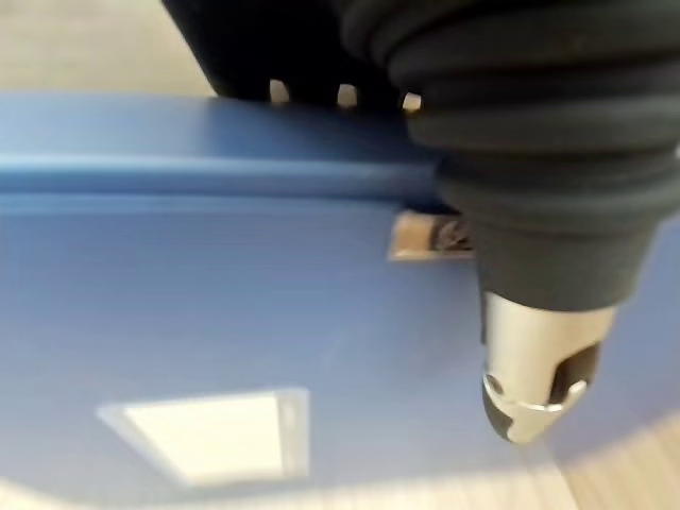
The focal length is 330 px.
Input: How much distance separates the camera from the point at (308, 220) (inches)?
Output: 2.8 in
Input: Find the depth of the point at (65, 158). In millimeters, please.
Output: 61 mm
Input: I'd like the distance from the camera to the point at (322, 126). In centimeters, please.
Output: 8.1 cm
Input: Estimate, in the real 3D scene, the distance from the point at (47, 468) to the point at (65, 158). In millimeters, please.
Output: 150 mm
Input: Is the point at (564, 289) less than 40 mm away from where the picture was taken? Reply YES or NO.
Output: NO
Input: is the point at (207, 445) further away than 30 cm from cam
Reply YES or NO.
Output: NO
